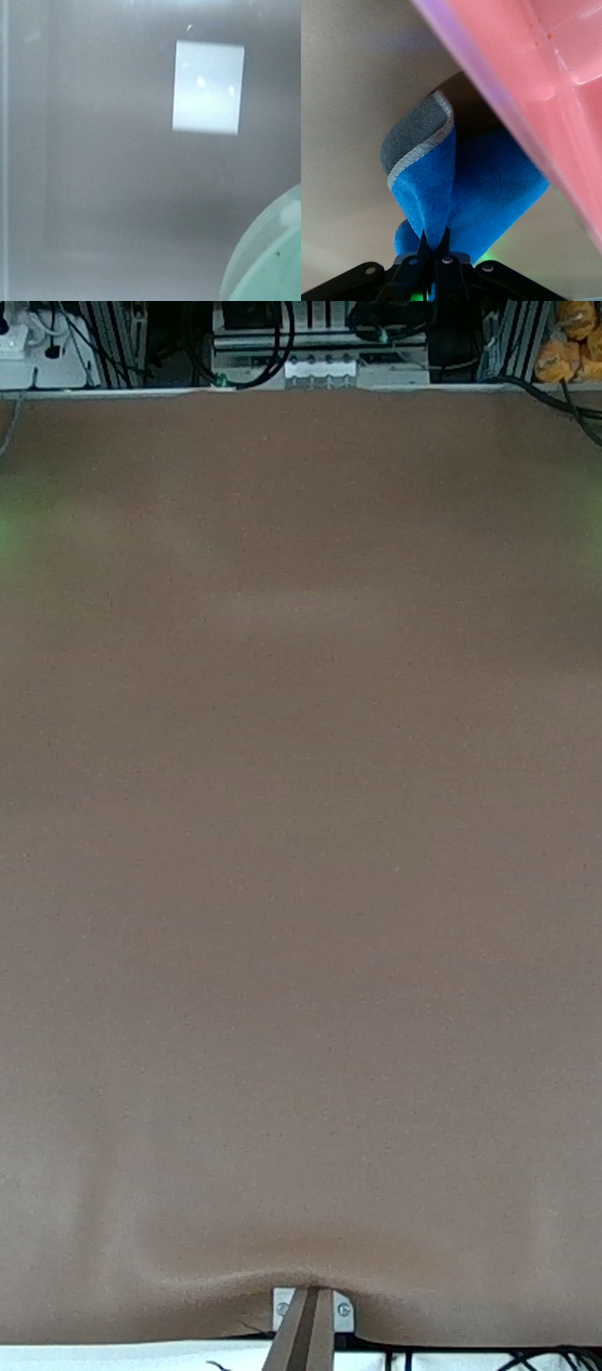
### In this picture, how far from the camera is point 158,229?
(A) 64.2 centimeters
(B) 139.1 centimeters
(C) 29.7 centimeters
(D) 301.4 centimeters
(C)

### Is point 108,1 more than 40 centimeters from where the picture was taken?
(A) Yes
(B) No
(B)

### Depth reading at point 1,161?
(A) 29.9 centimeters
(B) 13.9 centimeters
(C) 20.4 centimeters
(A)

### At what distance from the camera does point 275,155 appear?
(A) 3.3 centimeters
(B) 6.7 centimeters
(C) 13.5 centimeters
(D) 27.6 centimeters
(D)

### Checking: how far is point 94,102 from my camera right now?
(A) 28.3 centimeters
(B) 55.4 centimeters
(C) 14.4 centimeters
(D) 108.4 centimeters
(A)

